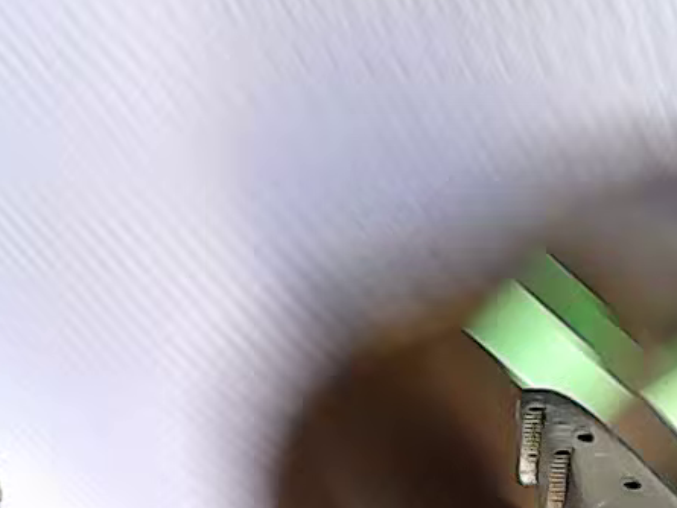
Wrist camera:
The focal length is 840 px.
Q: Camera-to-spot at pixel <610, 266> range, in mm?
A: Somewhere near 241 millimetres.
Q: Any idea how far the spot at pixel <651, 248> is from the spot at pixel <610, 266>, in mm?
A: The distance is about 15 millimetres.
Q: What's the depth of the spot at pixel <654, 276> in this frame, in mm?
A: It's roughly 235 millimetres from the lens.
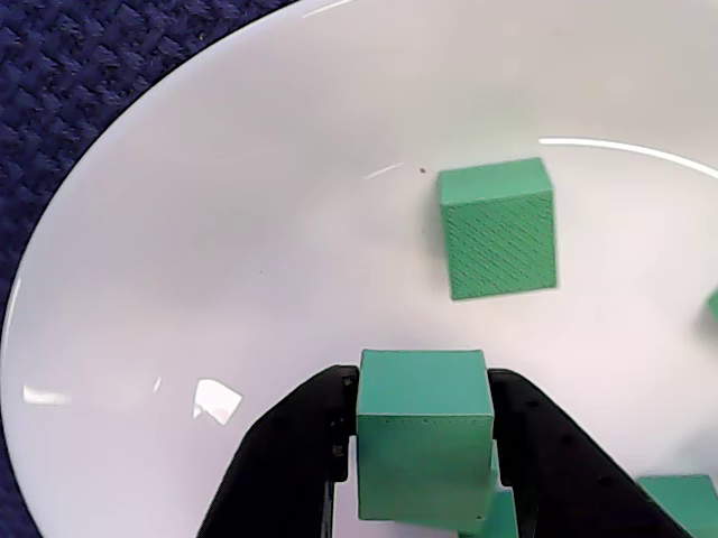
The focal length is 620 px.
Q: Camera-to-spot at pixel <542, 247> range, in mm?
A: Somewhere near 110 millimetres.
Q: Any idea how far the spot at pixel <545, 188> is from the spot at pixel <562, 444>, in mm?
A: The distance is about 45 millimetres.
Q: What's the depth of the spot at pixel <378, 137> in this frame, in mm?
A: It's roughly 116 millimetres from the lens.
